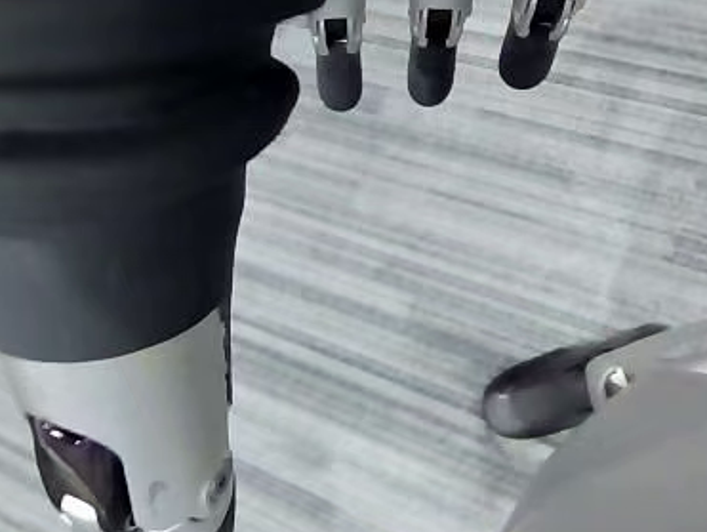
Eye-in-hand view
Where along the depth axis is the point at (x=561, y=260), counting from the camera?
1. 279 mm
2. 562 mm
3. 1132 mm
4. 138 mm
=> 2.
Please report the distance between the lens and the point at (x=378, y=42).
1. 337 mm
2. 633 mm
=> 2.
Quick check: how far is the point at (x=561, y=260) from the point at (x=385, y=498)?
1. 606 mm
2. 1270 mm
3. 289 mm
=> 3.
What depth does the camera see the point at (x=690, y=372) at?
1. 229 mm
2. 107 mm
=> 1.
The point at (x=174, y=450) is it farther from camera than the point at (x=488, y=508)?
1. Yes
2. No
=> 2.
Depth of the point at (x=473, y=515) from the viewer?
1. 559 mm
2. 1045 mm
=> 1.
camera to the point at (x=385, y=498) distance pls
1. 580 mm
2. 946 mm
=> 1.
